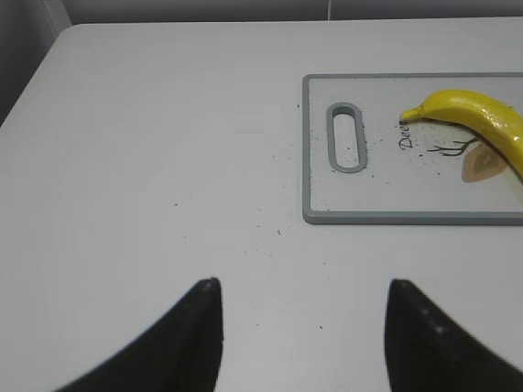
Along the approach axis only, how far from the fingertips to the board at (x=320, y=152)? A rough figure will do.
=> 36 cm.
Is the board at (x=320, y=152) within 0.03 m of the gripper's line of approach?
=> No.
